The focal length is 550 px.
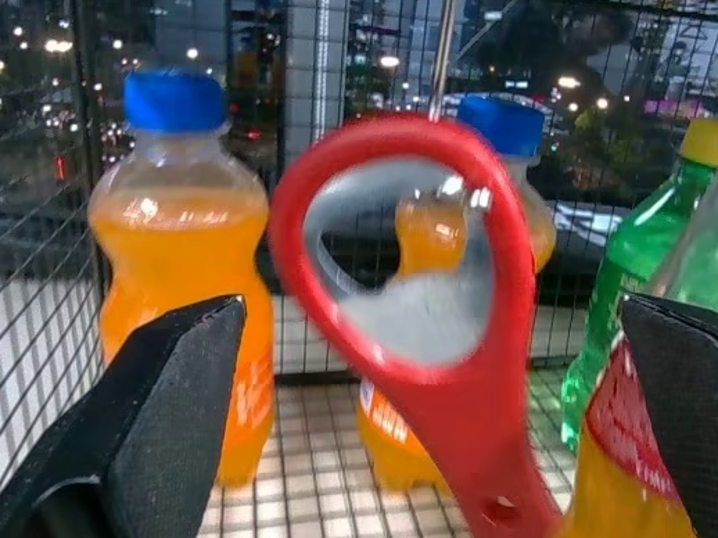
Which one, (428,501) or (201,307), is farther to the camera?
(428,501)

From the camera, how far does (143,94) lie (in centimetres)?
17.6

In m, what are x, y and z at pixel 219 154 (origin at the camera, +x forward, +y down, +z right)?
(0.199, -0.041, -0.049)

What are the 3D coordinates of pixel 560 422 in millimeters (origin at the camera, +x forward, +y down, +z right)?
(288, 82, 108)

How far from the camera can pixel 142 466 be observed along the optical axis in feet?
0.207

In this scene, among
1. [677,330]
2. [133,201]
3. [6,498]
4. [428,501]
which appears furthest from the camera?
[428,501]

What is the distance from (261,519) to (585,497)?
13.4 cm

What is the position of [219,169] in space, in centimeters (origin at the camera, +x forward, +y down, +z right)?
(19.6, -3.5, -4.9)

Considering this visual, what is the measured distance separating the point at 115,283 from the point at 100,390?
0.138 m

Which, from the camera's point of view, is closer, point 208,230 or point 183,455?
point 183,455

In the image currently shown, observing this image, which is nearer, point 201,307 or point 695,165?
point 201,307

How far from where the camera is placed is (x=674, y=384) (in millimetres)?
82

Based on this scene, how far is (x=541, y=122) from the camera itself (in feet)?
0.666

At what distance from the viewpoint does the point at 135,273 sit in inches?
7.28

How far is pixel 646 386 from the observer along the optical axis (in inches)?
3.61

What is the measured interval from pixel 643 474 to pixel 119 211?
0.170 meters

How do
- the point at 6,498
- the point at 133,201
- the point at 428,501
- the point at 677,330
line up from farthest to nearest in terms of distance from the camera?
the point at 428,501 → the point at 133,201 → the point at 677,330 → the point at 6,498

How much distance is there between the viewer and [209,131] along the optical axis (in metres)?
0.188

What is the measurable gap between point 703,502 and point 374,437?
0.161 meters

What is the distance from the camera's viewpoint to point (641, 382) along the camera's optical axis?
0.095 metres

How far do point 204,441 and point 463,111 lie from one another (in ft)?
0.538

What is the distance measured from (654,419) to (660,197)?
18.3 cm

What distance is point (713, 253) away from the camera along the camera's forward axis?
0.452 feet
